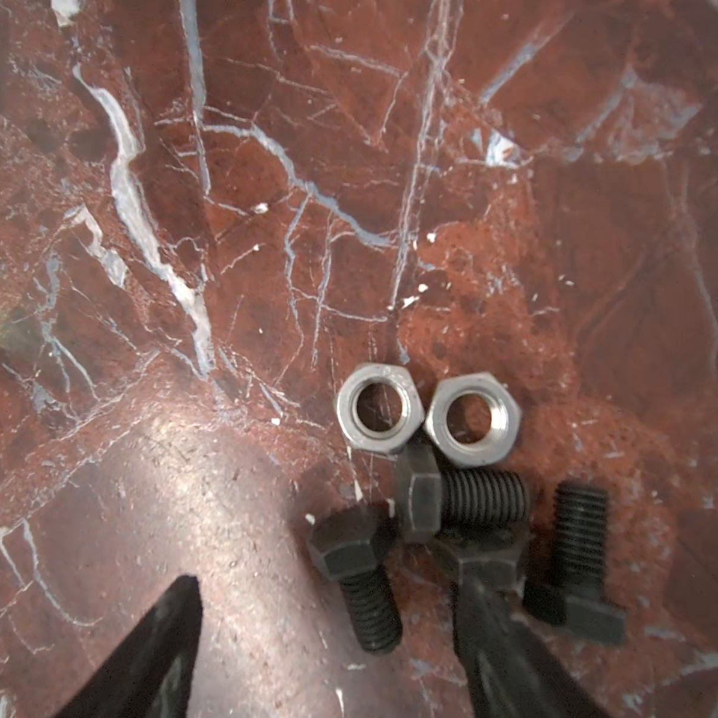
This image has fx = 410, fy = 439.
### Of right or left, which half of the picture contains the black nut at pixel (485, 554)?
Right

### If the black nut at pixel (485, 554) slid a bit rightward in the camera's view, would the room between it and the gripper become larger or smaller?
Larger

